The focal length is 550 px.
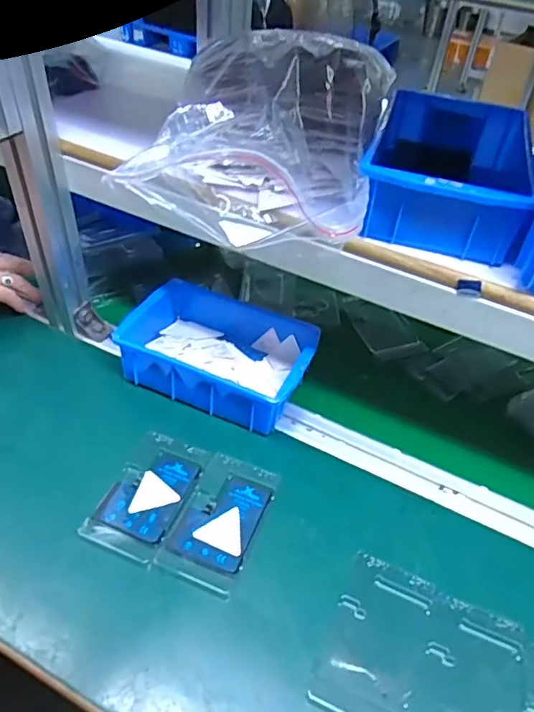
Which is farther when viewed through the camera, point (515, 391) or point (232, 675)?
point (515, 391)

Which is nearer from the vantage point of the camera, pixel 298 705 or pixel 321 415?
pixel 298 705

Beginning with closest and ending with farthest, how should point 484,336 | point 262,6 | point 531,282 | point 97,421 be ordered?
point 531,282
point 484,336
point 97,421
point 262,6

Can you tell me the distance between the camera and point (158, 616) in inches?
17.91

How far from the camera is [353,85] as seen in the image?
19.12 inches

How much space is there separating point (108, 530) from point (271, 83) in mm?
413

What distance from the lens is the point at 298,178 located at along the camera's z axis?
1.607 ft

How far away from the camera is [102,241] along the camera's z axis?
744mm

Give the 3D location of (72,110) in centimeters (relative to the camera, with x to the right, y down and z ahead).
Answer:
(-22.1, -27.9, 62.4)

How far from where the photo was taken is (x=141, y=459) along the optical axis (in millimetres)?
552

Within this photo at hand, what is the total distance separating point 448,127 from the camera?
545 millimetres

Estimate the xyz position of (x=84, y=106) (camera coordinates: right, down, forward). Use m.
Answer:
(-0.209, -0.286, 0.631)

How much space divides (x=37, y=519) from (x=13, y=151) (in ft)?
1.155

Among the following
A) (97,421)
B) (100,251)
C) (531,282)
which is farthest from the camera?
(100,251)

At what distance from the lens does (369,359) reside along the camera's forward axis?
2.233 ft

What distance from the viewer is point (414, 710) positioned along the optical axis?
415 millimetres

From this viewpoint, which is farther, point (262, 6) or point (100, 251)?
point (262, 6)

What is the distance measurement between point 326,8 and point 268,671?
3.824 ft

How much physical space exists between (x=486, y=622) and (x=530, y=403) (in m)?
0.261

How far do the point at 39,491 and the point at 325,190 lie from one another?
0.399m

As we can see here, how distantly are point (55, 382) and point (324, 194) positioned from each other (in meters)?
0.374

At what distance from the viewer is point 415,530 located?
0.519 metres

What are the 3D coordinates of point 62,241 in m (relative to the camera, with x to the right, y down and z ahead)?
(-0.221, -0.123, 0.592)
